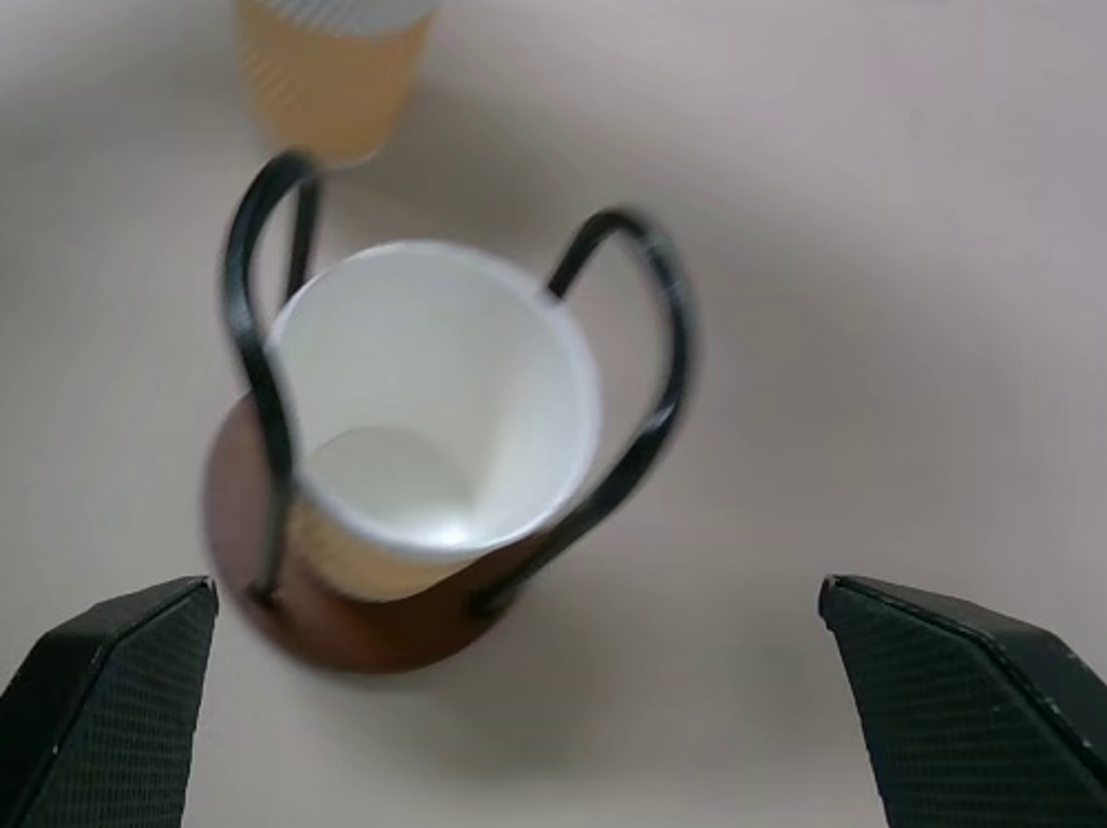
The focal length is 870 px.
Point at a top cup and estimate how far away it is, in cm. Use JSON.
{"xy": [332, 38], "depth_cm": 25.5}
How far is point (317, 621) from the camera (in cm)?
25.8
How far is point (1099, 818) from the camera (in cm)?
6.2
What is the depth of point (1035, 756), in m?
0.068
